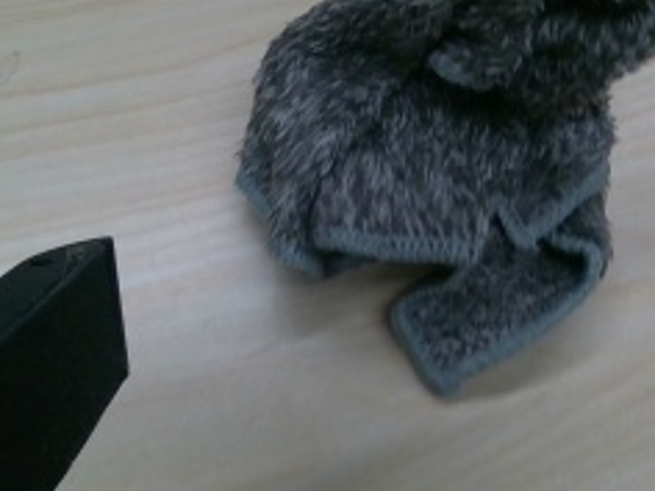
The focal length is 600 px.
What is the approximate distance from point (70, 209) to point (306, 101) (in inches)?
3.32

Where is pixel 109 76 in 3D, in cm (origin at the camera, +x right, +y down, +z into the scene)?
(-7.4, -5.8, 20.6)

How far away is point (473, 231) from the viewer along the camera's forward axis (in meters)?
0.143

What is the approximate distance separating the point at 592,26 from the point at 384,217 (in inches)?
2.35

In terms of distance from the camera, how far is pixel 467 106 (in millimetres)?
144

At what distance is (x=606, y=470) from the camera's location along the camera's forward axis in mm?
148

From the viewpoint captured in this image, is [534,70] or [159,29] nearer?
[534,70]

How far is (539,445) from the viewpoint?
15.1 centimetres

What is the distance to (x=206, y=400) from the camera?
0.515 feet

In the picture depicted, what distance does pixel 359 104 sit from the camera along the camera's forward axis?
139 mm

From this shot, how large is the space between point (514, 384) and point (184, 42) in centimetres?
15.8

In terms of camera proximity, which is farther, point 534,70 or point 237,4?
point 237,4

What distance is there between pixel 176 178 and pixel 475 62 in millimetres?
101

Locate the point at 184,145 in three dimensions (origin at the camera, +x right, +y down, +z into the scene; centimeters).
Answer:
(-4.5, -3.2, 19.3)

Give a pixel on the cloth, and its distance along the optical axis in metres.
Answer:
(470, 131), 0.144 metres

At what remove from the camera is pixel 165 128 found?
0.196 meters

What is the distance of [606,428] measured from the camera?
0.153 meters

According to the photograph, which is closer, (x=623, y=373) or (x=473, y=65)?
(x=473, y=65)
